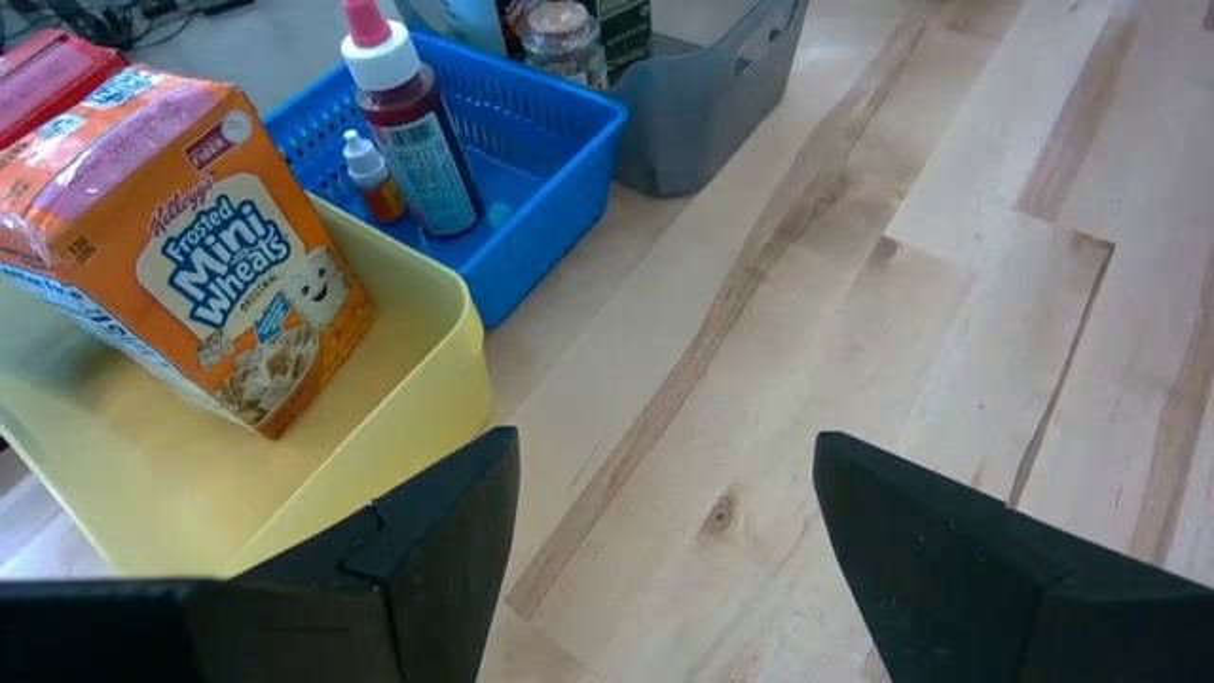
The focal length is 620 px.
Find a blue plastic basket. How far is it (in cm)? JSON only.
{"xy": [537, 126], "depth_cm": 29.7}
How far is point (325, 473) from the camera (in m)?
0.18
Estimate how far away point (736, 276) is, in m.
0.28
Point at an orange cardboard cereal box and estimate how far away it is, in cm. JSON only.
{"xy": [165, 238], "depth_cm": 18.3}
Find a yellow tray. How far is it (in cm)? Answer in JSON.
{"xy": [192, 496], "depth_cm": 24.6}
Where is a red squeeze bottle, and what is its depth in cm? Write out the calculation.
Position in the image: (393, 76)
Edge pixels: (371, 128), (441, 102)
Size in pixels = sqrt((441 - 371)^2 + (128 - 102)^2) = 75 px
Actual size ≈ 3.1 cm
Distance from the camera = focal length * actual size / size in pixels = 620 * 3.1 / 75 = 25.6 cm
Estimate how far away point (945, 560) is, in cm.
7.1
